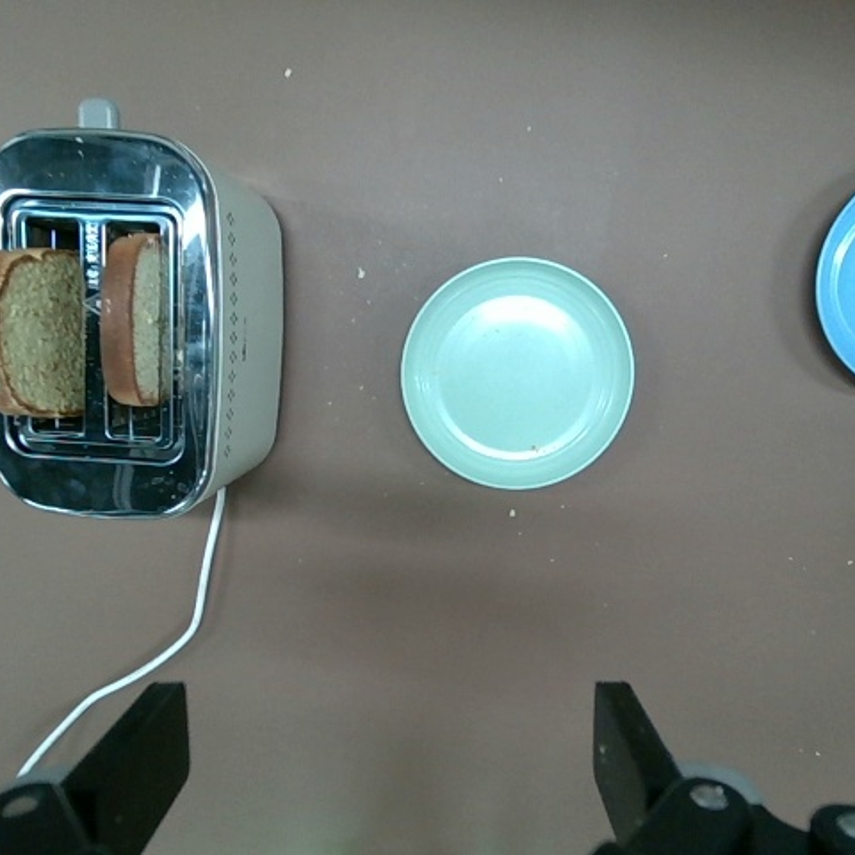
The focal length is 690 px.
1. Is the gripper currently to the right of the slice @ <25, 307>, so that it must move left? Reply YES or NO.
YES
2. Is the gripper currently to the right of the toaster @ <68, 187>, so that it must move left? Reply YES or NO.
YES
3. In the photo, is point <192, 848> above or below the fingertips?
below
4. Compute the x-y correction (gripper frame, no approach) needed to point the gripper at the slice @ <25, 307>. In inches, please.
9.4 to the left / 4.6 up
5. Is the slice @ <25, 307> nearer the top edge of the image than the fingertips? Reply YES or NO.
YES
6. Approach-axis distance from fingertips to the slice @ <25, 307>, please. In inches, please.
10.2
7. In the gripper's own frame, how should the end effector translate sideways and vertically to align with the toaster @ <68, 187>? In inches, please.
8.6 to the left / 7.5 up
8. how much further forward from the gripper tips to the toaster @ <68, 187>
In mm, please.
276
